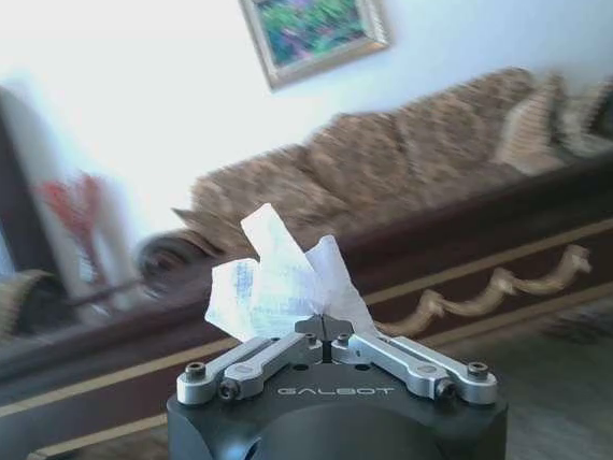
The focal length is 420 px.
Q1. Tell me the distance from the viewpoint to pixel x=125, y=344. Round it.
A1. roughly 58 cm

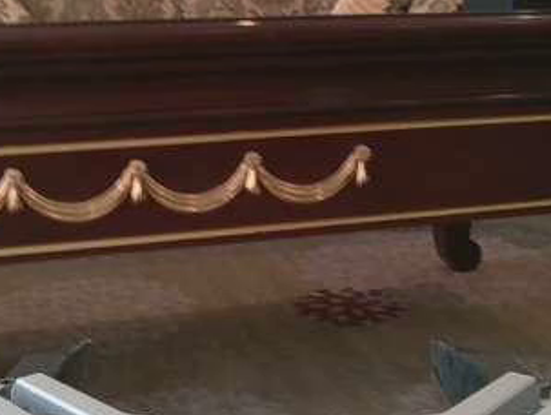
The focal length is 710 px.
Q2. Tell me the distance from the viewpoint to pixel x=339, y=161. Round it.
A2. roughly 69 cm

